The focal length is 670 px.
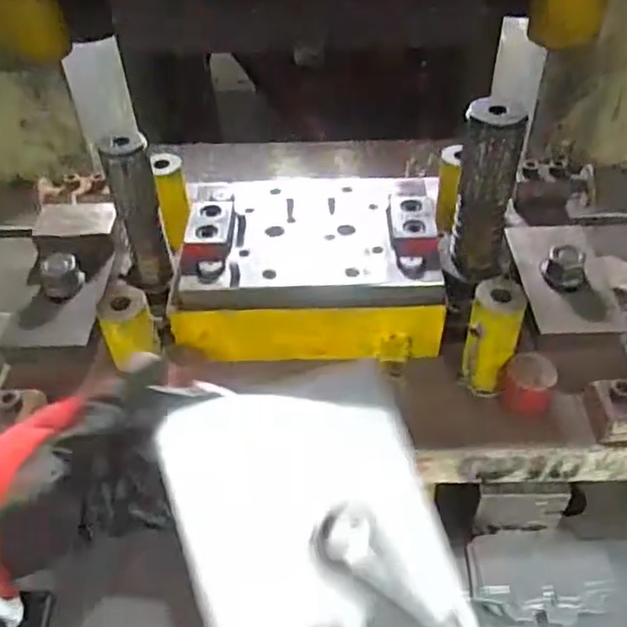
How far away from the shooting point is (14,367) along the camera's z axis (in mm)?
606

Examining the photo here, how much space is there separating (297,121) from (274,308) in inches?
80.11

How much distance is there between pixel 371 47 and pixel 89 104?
147.1cm

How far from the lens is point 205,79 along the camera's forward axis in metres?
2.121

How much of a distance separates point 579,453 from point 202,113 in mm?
1849

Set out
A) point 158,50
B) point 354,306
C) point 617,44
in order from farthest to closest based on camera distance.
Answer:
1. point 158,50
2. point 617,44
3. point 354,306

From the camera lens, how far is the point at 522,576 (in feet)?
1.865

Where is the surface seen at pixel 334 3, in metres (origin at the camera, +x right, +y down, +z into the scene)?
(0.070, -1.044, 2.257)

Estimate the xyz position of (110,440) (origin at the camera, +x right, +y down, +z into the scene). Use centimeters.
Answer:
(-11.2, 7.0, 37.2)

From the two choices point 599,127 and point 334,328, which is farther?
point 599,127

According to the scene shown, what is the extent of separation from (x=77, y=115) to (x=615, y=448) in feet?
2.783

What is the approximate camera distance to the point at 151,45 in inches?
75.97

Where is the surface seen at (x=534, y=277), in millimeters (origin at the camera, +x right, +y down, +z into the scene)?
(213, -34, 644)

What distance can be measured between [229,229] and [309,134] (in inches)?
78.79

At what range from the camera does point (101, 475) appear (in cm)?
37.0

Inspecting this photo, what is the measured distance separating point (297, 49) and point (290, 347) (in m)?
2.013

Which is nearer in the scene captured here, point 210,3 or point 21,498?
point 21,498

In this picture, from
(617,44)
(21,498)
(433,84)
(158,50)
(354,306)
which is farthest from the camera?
(433,84)

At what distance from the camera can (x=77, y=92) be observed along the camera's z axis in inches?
38.59

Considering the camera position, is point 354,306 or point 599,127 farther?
point 599,127

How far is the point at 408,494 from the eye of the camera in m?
0.366

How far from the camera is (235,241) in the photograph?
1.962 feet

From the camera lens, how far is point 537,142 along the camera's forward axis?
3.365ft
